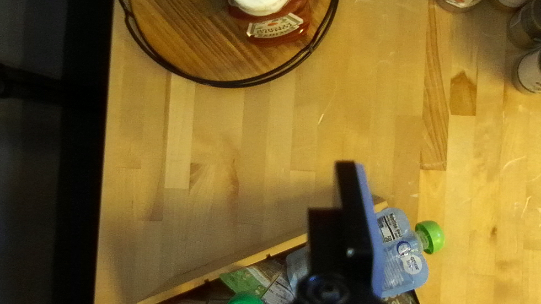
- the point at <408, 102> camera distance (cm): 62.8
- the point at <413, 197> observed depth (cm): 62.7
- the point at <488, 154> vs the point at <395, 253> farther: point at <488, 154>
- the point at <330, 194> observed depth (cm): 63.8
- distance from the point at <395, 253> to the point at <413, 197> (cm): 12.4
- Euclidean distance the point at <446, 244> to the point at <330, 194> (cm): 13.5
